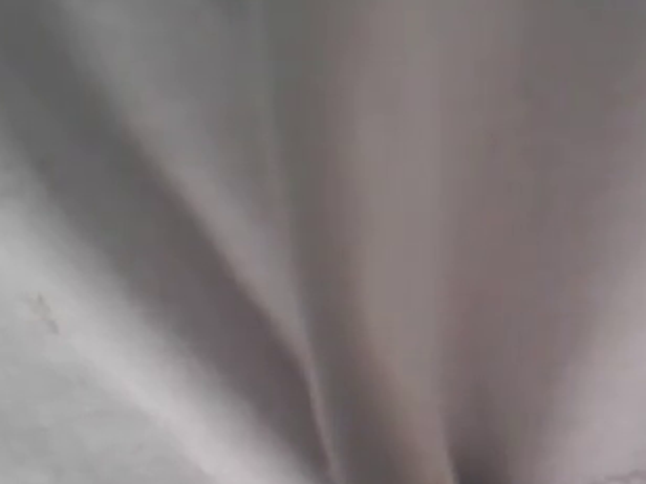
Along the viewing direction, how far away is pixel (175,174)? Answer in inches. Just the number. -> 4.3
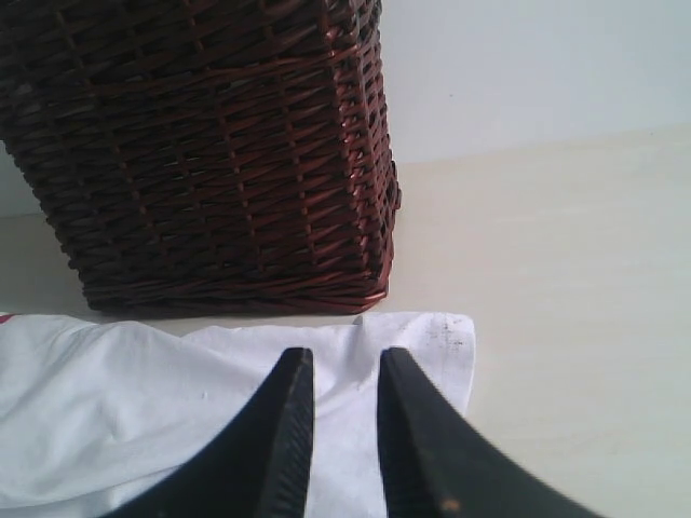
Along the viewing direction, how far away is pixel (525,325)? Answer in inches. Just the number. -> 15.1
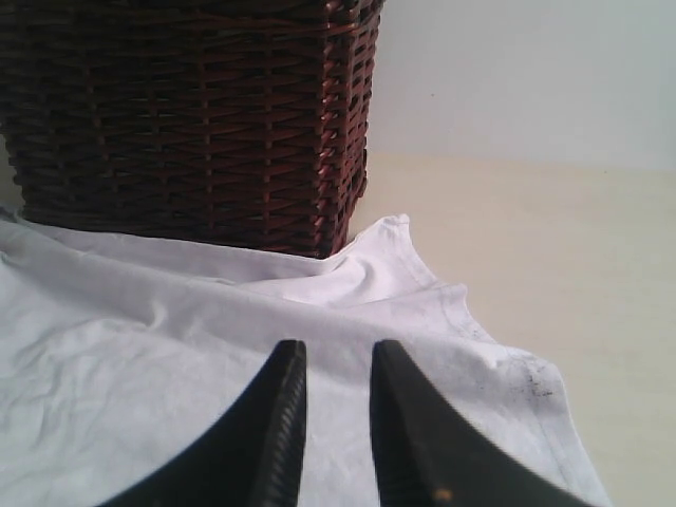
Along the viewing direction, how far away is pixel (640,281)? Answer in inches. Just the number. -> 17.2
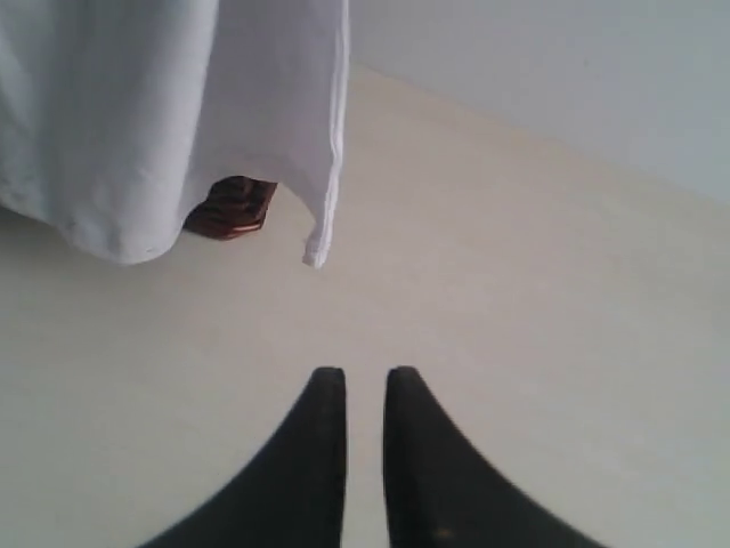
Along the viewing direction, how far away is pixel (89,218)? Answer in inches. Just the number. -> 11.0
